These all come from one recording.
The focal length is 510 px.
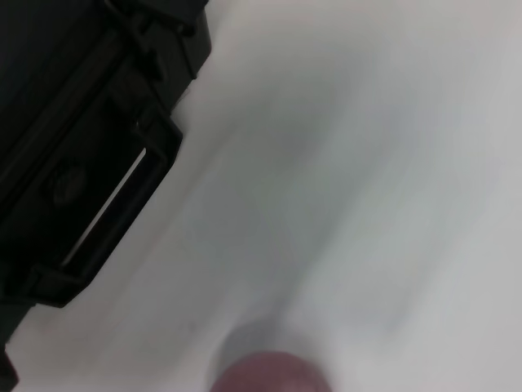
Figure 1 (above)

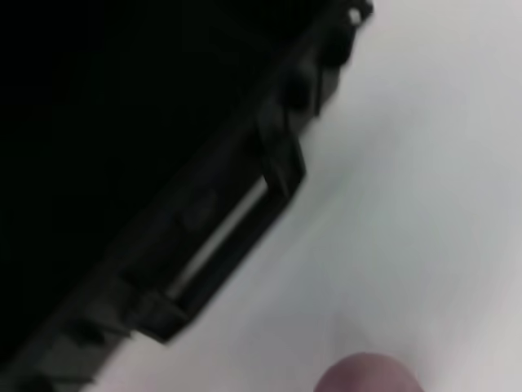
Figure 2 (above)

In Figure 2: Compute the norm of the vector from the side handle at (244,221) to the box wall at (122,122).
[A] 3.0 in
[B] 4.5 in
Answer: B
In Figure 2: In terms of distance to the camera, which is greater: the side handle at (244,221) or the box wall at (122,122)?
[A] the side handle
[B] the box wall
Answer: B
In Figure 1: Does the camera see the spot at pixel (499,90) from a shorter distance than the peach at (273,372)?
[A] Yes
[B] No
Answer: B
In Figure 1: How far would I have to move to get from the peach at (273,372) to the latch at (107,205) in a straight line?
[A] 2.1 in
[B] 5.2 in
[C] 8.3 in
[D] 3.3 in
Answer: B
